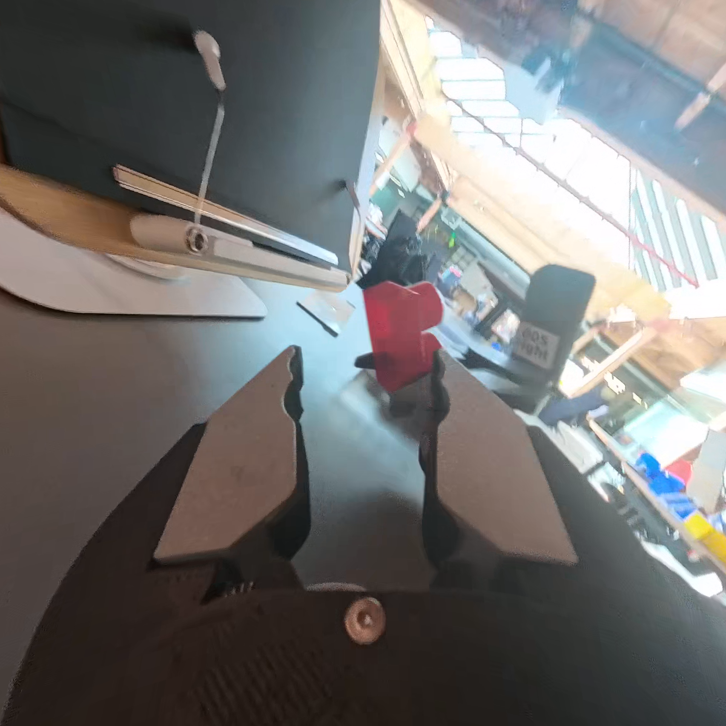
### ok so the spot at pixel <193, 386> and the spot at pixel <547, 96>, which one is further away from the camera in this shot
the spot at pixel <547, 96>

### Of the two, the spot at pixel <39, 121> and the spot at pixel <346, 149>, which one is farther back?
the spot at pixel <346, 149>

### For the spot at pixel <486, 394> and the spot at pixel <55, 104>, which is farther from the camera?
the spot at pixel <55, 104>

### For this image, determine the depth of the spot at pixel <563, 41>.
roughly 3403 mm

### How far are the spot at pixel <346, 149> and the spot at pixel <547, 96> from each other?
roughly 3979 mm

